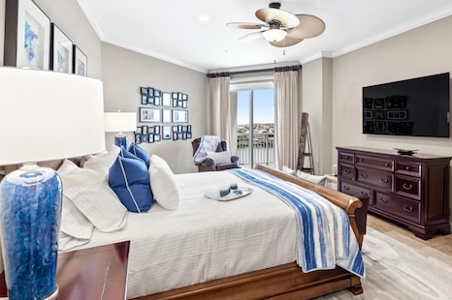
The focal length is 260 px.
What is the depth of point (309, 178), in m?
2.50
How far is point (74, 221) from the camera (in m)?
1.43
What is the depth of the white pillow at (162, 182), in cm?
185.4
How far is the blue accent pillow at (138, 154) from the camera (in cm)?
232.6
